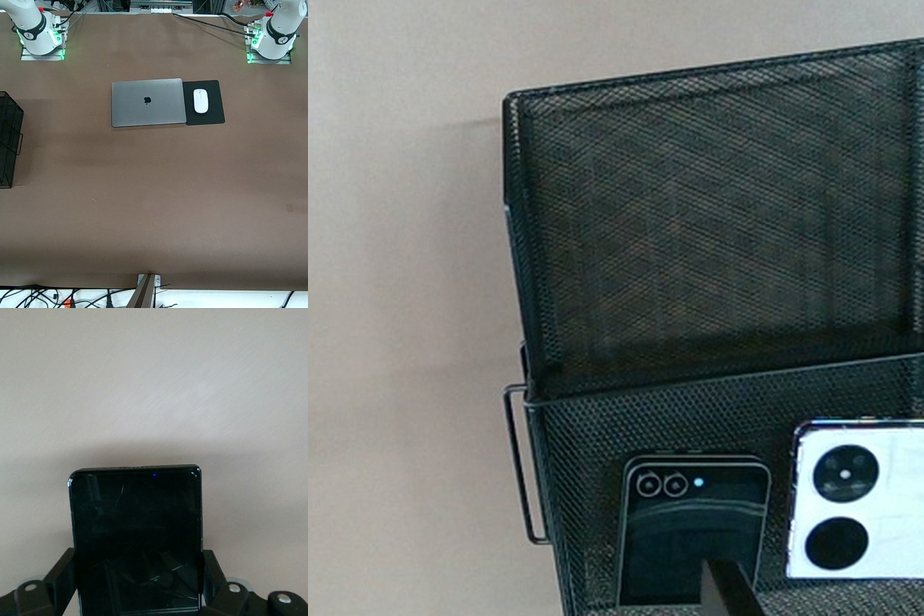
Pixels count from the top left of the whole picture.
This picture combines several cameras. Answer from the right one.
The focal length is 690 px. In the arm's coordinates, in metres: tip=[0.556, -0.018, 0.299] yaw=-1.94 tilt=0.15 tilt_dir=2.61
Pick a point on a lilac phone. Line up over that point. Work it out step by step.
Lilac phone: at (869, 500)
Where the gripper would land: (535, 346)
Gap right in the picture ≈ 0.165 m
Gap up in the picture ≈ -0.072 m
Picture right, in the arm's axes = (cos(yaw), sin(yaw)) = (cos(-1.94), sin(-1.94)) = (-0.361, -0.933)
Picture up, in the arm's axes = (-sin(yaw), cos(yaw)) = (0.933, -0.361)
Move = gap right × picture right + gap up × picture up = 0.165 × (-0.361, -0.933) + (-0.072) × (0.933, -0.361) = (-0.127, -0.128) m
Target = tip + move = (0.556, -0.018) + (-0.127, -0.128) = (0.429, -0.146) m
Length of the move = √((-0.127)² + (-0.128)²) = 0.180 m
Lined up already (within 0.02 m)? 0.180 ≥ 0.02, so no
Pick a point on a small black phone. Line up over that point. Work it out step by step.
Small black phone: at (692, 528)
Where the gripper would land: (535, 346)
Gap right in the picture ≈ 0.077 m
Gap up in the picture ≈ -0.085 m
Picture right, in the arm's axes = (cos(yaw), sin(yaw)) = (cos(-1.94), sin(-1.94)) = (-0.361, -0.933)
Picture up, in the arm's axes = (-sin(yaw), cos(yaw)) = (0.933, -0.361)
Move = gap right × picture right + gap up × picture up = 0.077 × (-0.361, -0.933) + (-0.085) × (0.933, -0.361) = (-0.107, -0.041) m
Target = tip + move = (0.556, -0.018) + (-0.107, -0.041) = (0.449, -0.059) m
Length of the move = √((-0.107)² + (-0.041)²) = 0.115 m
Lined up already (within 0.02 m)? 0.115 ≥ 0.02, so no
